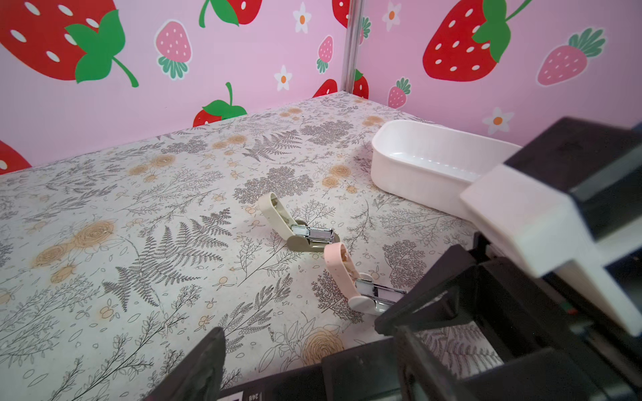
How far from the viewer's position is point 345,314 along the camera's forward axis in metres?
0.23

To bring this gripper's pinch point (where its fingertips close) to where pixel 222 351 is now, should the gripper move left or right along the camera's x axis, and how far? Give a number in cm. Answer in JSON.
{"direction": "left", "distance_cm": 3.5}

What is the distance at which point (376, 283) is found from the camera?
254mm

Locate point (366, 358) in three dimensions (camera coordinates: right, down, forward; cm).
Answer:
(3.4, 8.6, 13.9)

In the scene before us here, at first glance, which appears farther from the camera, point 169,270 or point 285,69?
point 285,69

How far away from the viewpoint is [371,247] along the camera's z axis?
29.1cm

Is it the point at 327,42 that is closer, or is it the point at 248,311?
the point at 248,311

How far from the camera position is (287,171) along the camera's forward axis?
1.334ft

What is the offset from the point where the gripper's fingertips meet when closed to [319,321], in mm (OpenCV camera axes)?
(8, 52, 127)

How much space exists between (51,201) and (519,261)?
0.52 meters

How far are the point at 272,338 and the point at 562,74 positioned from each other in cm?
70.5

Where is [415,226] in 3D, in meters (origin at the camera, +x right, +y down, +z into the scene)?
(0.148, 0.022, 0.321)

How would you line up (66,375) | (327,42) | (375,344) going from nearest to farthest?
(375,344)
(66,375)
(327,42)

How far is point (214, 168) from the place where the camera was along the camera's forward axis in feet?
1.33

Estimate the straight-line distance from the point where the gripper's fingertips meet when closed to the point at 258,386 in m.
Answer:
0.08

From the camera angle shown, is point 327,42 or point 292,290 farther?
point 327,42

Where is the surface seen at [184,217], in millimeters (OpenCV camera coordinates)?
(-180, 9, 316)

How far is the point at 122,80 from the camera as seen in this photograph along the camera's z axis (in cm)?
43.7

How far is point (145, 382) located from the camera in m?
0.18

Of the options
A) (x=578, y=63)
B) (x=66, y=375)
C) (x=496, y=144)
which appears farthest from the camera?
(x=578, y=63)

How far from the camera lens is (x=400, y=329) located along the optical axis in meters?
0.09

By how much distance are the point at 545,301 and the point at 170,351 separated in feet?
0.88

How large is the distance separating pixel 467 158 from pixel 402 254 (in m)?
0.26

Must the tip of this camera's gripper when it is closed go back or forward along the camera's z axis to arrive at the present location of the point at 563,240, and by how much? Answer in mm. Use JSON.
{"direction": "back", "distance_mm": 20}

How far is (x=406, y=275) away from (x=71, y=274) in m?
0.38

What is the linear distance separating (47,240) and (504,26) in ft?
2.88

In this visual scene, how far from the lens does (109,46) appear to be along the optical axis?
0.41 meters
